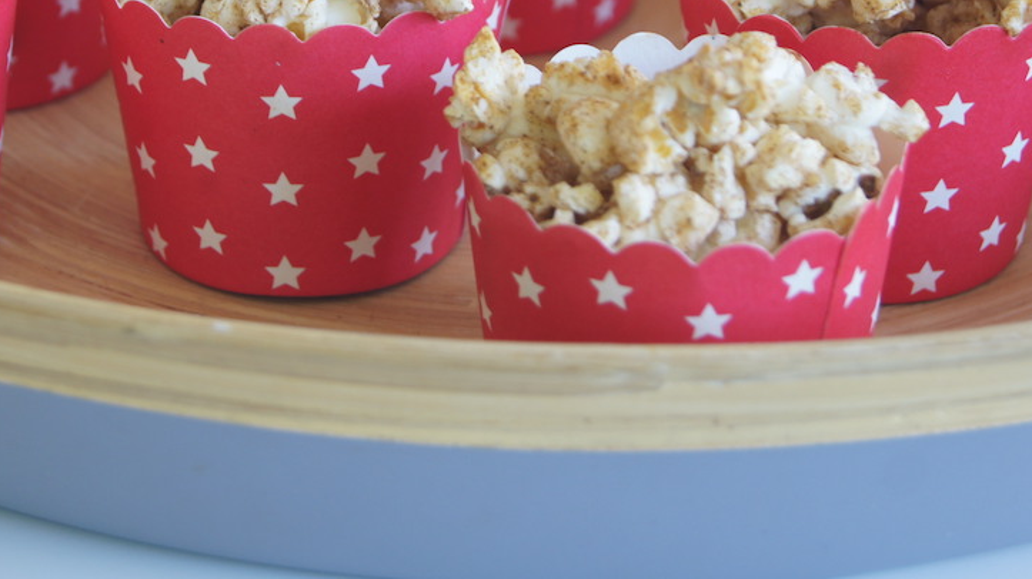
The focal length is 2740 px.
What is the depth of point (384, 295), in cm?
47.7
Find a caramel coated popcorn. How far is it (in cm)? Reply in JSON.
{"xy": [678, 141], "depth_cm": 40.5}
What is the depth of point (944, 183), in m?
0.45
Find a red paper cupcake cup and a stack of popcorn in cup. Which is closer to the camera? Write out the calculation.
Red paper cupcake cup: at (670, 277), depth ≈ 39.5 cm
Stack of popcorn in cup: at (303, 62), depth ≈ 44.3 cm
Compare the depths: 39.5 < 44.3
Closer: red paper cupcake cup
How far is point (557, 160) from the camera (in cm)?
41.9
